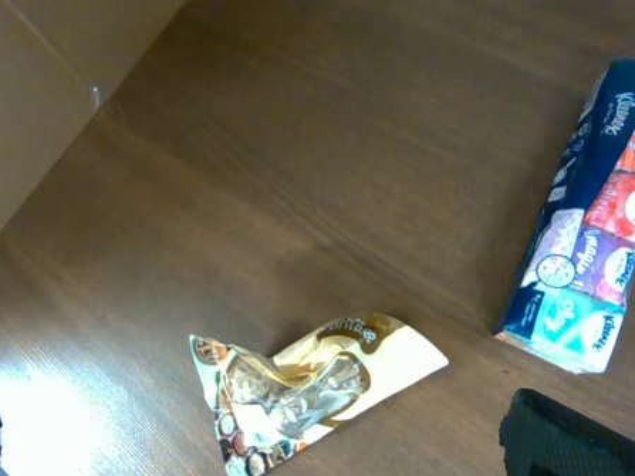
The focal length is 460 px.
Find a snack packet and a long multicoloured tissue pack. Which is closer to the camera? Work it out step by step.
Snack packet: at (281, 398), depth ~ 39.2 cm
Long multicoloured tissue pack: at (563, 317), depth ~ 35.0 cm
Comparison: 35.0 < 39.2
Closer to the camera: long multicoloured tissue pack
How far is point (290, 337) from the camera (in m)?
0.452
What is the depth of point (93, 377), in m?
0.487
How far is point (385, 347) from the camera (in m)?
0.395
